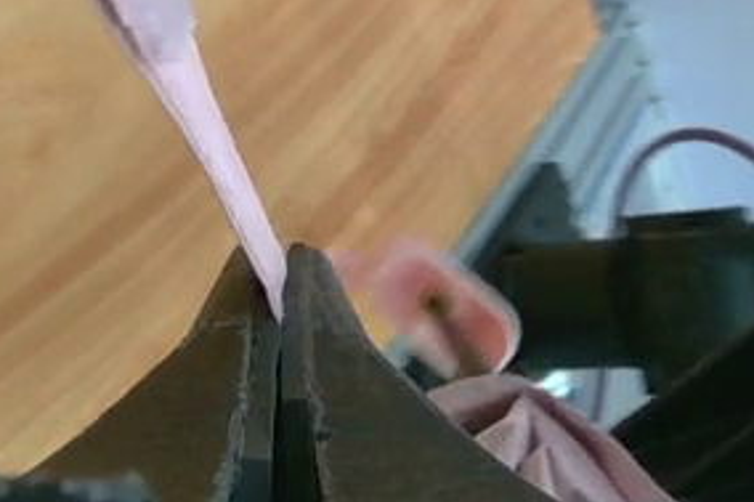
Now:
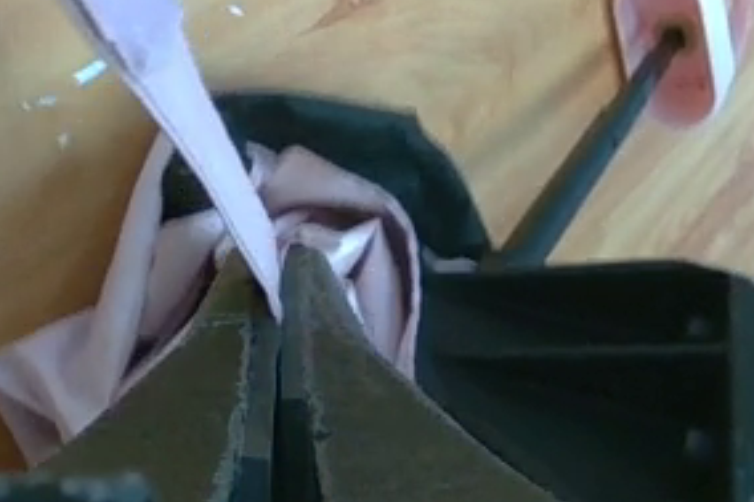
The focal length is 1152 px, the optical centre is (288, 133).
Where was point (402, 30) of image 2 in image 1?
out of view
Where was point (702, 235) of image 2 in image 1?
[337, 215]
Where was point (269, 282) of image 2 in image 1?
on the gripper
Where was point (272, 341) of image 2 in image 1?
on the gripper
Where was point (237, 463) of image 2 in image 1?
on the gripper
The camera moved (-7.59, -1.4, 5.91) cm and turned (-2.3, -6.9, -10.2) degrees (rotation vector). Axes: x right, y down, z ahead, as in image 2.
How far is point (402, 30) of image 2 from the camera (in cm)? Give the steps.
Same point in image 1: out of view, so can't triangulate
Estimated depth ≈ 27.1 cm
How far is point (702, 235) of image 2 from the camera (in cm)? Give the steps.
Same point in image 1: (337, 215)
Lens distortion: small
With the camera's turn undone = (337, 215) rotated by (2.3, 6.9, 10.2) degrees = (465, 189)
Parallax in x = 465 − 702 = -237 px
Pixels from centre = 465 − 288 = 177 px
Depth = (focal length × move right − pixels from centre × move ahead) ÷ parallax = (1152 × (-7.59) − 177 × 5.91) ÷ (-237) = (-8743.68 − 1046.07) ÷ (-237) = -9789.75 ÷ (-237) = 41.3 cm
